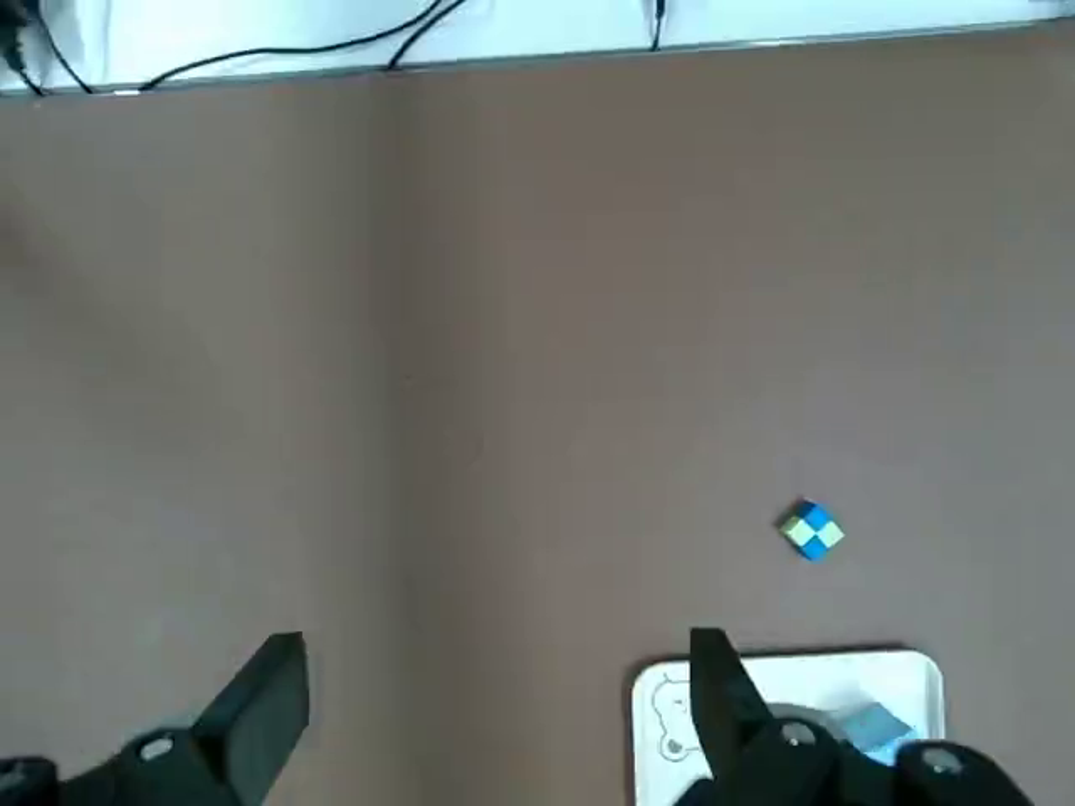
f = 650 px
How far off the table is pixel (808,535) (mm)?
16 millimeters
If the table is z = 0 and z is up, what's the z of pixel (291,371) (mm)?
0 millimeters
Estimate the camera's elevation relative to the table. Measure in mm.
637 millimeters
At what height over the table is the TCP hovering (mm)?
481 millimeters
